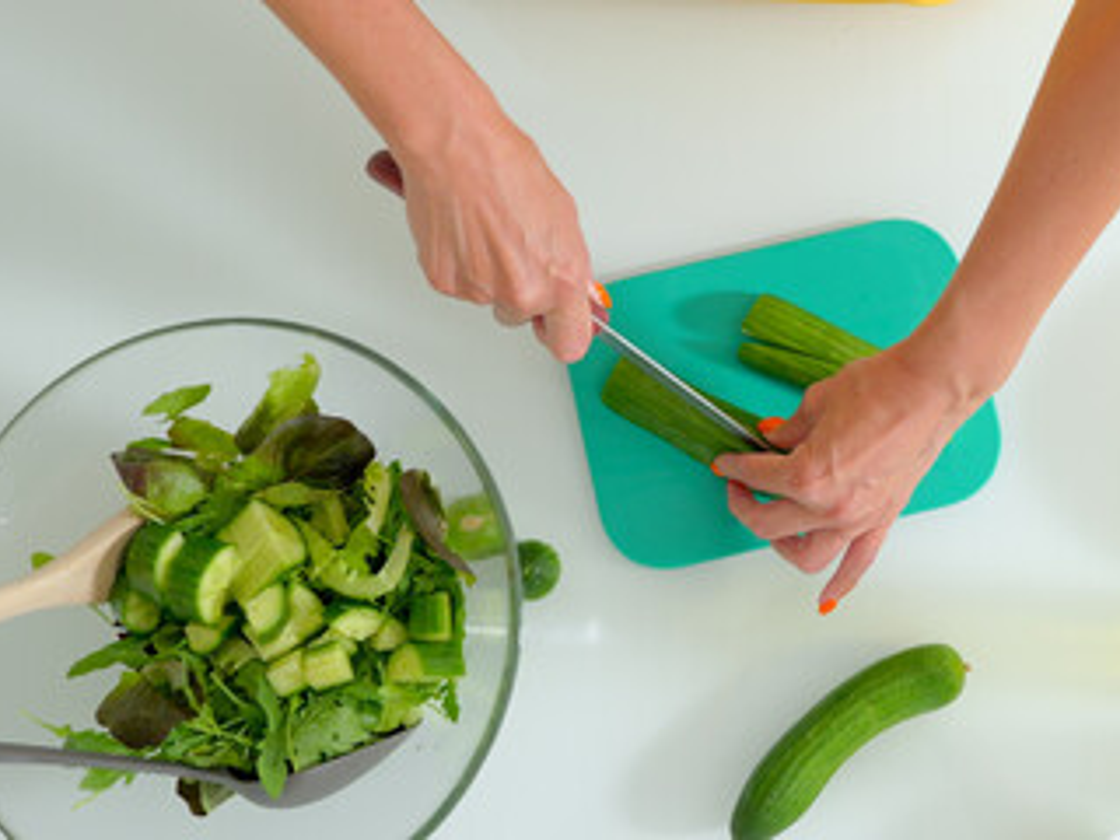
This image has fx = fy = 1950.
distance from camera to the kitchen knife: 100 cm
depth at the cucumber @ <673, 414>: 103 cm
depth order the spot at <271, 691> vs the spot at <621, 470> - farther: the spot at <621, 470>
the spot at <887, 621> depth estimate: 106 cm
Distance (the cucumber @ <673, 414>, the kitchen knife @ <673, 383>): 3 cm
